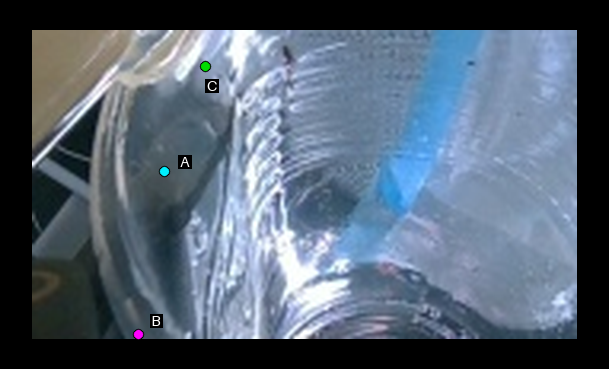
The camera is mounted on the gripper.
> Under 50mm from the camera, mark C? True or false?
false
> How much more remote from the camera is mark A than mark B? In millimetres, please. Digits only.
21
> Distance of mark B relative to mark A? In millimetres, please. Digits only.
27
